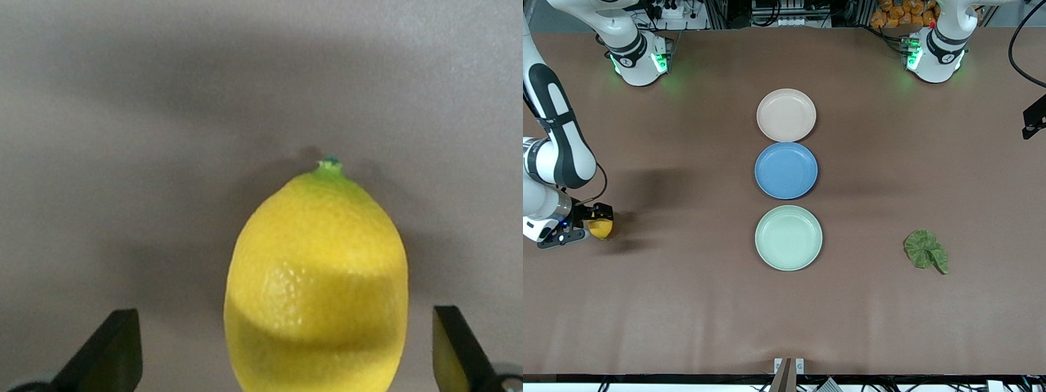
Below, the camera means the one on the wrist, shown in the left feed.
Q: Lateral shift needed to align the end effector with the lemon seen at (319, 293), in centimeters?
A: right: 1.0 cm
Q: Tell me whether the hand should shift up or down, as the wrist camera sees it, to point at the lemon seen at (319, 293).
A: up
